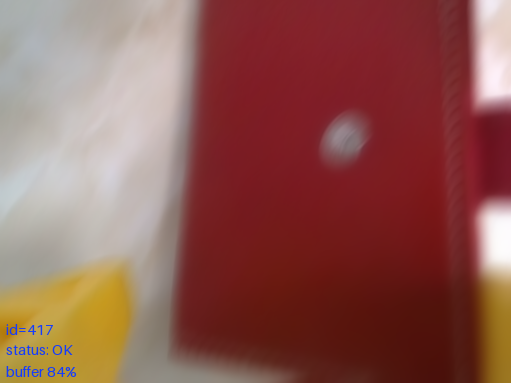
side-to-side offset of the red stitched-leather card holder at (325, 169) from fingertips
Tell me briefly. 0.6 cm right, more or less.
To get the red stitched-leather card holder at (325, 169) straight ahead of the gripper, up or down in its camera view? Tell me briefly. Direction: up.
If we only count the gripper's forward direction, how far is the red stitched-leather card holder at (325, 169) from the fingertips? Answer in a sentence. It's 1.7 cm.
